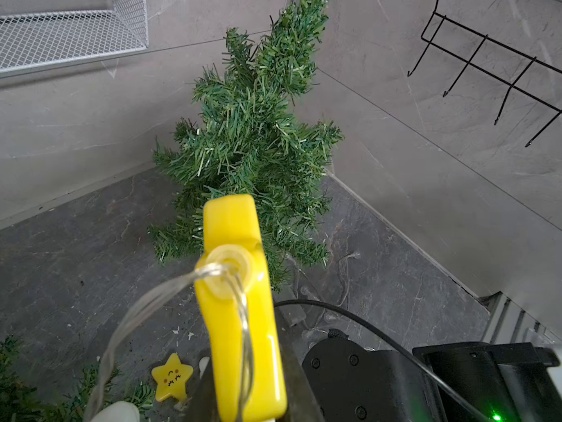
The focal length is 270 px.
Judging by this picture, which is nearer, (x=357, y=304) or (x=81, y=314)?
(x=81, y=314)

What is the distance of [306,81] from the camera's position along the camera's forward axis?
29.5cm

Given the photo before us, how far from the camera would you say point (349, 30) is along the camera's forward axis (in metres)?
0.63

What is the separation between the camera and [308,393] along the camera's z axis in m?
0.08

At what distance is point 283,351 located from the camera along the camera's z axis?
91mm

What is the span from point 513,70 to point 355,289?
0.43 m

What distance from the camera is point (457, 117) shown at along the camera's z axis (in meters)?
0.57

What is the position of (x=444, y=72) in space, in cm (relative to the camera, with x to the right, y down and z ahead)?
(30.3, -24.4, 55.0)

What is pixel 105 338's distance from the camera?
394 mm

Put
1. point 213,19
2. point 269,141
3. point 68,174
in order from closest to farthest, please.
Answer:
point 269,141 → point 68,174 → point 213,19

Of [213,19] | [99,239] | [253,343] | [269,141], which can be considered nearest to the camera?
[253,343]

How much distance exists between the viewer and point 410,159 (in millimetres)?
666

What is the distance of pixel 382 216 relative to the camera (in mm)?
779

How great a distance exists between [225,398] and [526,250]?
0.72 m

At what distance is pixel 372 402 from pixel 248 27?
695 mm

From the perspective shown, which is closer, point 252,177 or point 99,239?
point 252,177

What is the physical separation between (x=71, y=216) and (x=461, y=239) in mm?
830

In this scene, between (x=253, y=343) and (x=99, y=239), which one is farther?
(x=99, y=239)

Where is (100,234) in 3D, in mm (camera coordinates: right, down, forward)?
(-342, 41, 488)

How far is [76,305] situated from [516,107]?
79.0 centimetres

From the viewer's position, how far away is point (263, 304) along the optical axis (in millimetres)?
69

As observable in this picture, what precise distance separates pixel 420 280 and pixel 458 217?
0.16 m

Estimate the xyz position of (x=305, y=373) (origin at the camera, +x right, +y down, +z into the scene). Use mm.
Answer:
(15, 98, 181)
